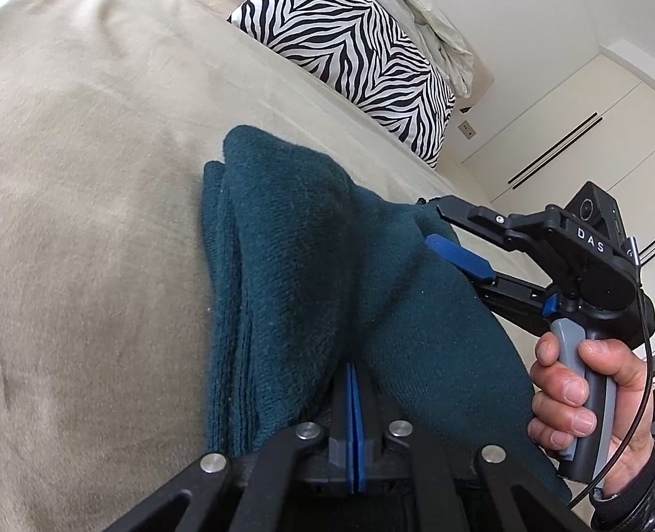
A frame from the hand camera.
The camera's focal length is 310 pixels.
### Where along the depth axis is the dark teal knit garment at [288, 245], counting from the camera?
10.7 centimetres.

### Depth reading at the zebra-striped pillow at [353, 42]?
50.0 centimetres.

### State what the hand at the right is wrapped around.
The grey and black gripper handle

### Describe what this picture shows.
A hand holds a black and grey gripper with blue-lined jaws at a folded dark teal knit item on a bed, while another gripper's jaws reach in from the bottom edge and a black-and-white striped pillow lies behind.

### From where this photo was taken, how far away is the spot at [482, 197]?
112.5 centimetres.

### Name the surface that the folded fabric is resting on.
It is resting on a bed with a beige cover.

